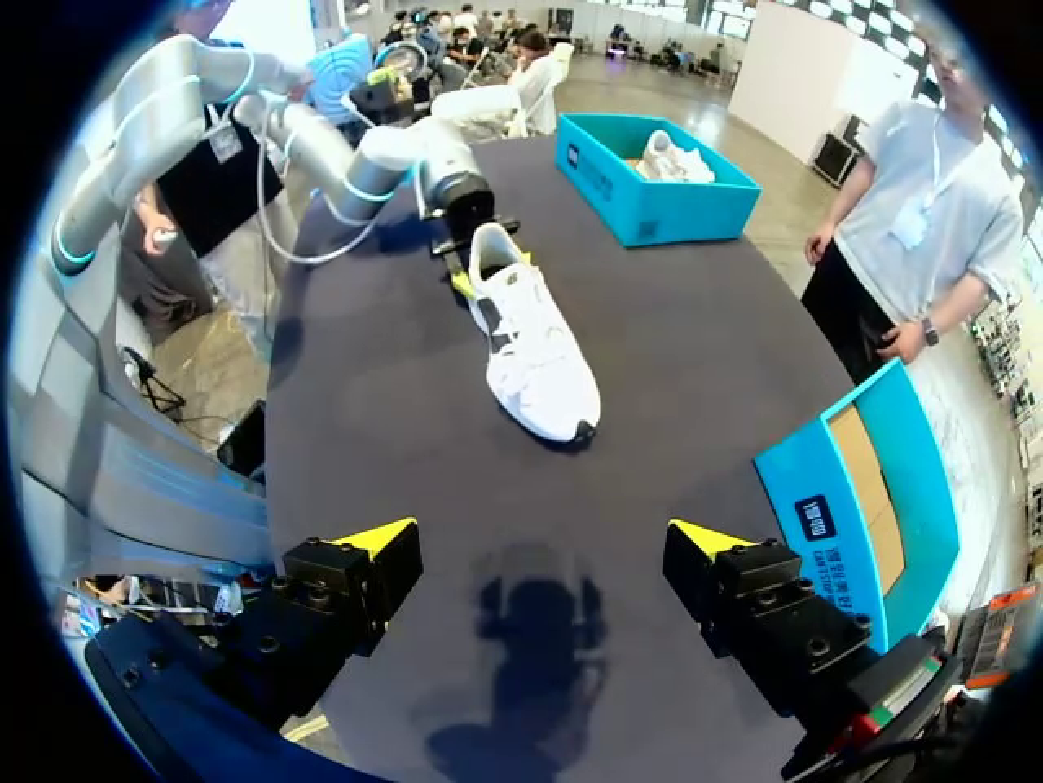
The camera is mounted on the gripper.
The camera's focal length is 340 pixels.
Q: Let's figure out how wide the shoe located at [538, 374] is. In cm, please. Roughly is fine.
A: About 9 centimetres.
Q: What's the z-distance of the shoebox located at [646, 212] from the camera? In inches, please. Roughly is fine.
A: About 19 inches.
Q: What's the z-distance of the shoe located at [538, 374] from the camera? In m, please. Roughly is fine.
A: About 0.36 metres.
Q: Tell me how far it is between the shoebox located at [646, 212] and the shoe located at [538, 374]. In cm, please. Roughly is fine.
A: About 36 centimetres.
